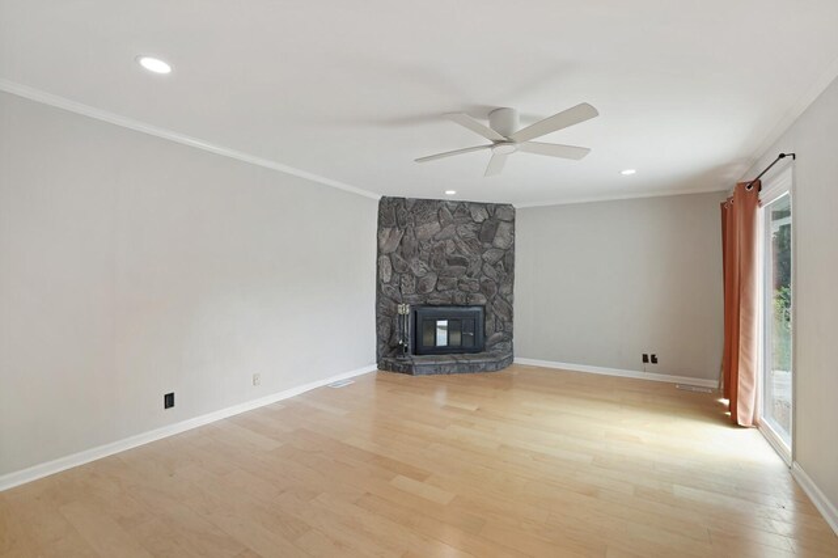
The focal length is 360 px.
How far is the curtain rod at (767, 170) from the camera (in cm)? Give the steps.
Opposite edges: (746, 186), (795, 153)
Physical size ≈ 43.8 cm
Apparent size = √((795 − 746)² + (186 − 153)²) = 59 px
Depth = focal length × physical size / apparent size = 360 × 43.8 / 59 = 267.3 cm
